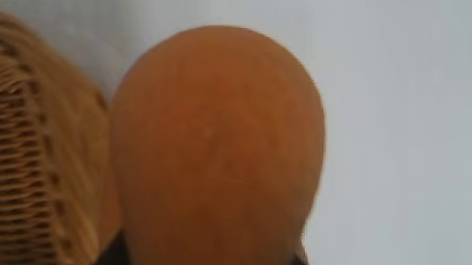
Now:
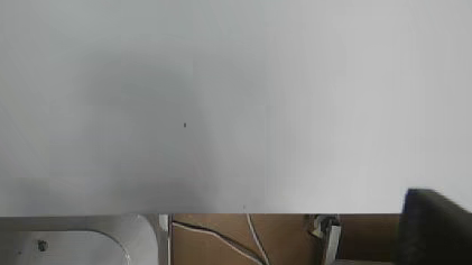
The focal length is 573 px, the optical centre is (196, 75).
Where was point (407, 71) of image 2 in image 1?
out of view
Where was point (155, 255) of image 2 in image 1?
out of view
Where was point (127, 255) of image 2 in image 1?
out of view
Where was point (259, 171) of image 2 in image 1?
out of view
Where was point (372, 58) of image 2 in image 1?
out of view
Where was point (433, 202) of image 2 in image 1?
on the gripper
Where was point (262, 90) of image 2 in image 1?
out of view
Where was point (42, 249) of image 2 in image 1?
out of view
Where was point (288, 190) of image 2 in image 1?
out of view
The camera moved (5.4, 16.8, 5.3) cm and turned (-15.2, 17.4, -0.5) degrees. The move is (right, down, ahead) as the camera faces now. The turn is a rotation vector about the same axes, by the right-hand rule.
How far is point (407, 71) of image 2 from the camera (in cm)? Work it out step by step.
Same point in image 1: out of view, so can't triangulate
Depth by eye ≈ 28.3 cm
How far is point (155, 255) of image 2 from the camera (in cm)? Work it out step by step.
Same point in image 1: out of view, so can't triangulate
Depth by eye ≈ 57.8 cm
